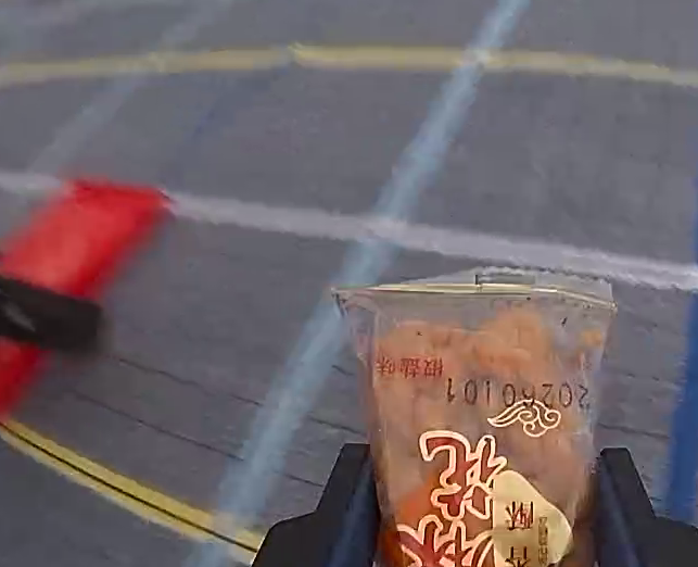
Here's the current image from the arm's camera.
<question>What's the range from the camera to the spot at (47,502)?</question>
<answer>17.9 cm</answer>
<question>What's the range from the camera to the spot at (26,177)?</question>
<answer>32.2 cm</answer>
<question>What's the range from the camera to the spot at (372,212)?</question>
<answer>22.6 cm</answer>
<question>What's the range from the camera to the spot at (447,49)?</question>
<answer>29.4 cm</answer>
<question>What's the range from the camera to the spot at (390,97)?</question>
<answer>27.6 cm</answer>
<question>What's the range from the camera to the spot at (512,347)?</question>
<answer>12.0 cm</answer>
